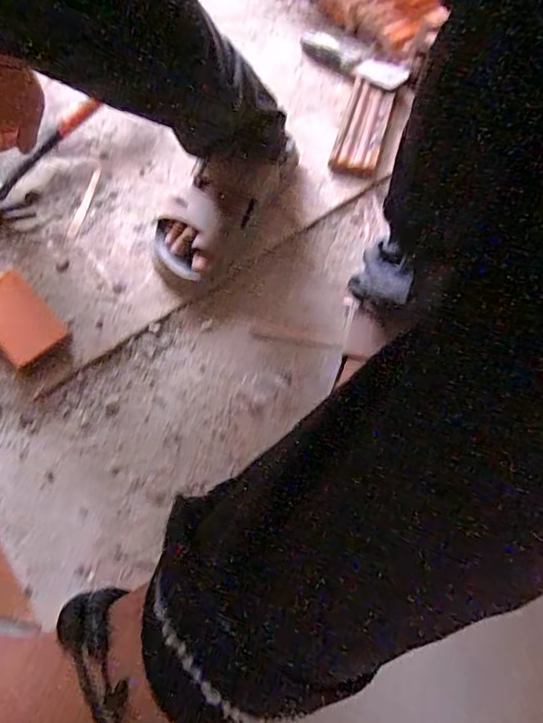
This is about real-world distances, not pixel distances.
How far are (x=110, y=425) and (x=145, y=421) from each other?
0.034m

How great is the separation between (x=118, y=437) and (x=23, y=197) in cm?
34.0

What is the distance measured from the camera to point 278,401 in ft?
1.704

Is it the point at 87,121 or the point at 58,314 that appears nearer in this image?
the point at 58,314

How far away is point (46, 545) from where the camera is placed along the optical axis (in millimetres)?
435

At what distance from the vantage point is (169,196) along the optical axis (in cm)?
62.7

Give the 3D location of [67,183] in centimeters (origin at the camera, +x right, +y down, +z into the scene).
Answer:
(-25.9, -22.6, 62.6)

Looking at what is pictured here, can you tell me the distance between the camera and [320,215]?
0.640m

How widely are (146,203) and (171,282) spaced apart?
0.421 feet

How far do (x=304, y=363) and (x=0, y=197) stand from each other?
1.340 ft

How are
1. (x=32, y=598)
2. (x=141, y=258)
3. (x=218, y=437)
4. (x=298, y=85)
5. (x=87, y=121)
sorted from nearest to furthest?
(x=32, y=598), (x=218, y=437), (x=141, y=258), (x=87, y=121), (x=298, y=85)

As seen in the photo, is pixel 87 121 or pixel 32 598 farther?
pixel 87 121

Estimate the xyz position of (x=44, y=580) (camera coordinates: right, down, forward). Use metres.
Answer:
(-0.187, 0.179, 0.421)

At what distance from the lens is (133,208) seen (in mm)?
614

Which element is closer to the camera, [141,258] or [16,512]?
[16,512]

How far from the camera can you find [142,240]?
0.596 meters

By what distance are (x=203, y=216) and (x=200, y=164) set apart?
7.5cm

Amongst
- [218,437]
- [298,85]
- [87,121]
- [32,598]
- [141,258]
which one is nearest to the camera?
[32,598]

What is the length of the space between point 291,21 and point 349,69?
0.179 m

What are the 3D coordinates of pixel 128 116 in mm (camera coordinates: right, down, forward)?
(-200, -340, 689)

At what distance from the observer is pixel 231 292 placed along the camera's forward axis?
0.573 metres

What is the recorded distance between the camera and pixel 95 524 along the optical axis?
0.448 metres

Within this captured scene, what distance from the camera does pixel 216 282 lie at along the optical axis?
574 mm
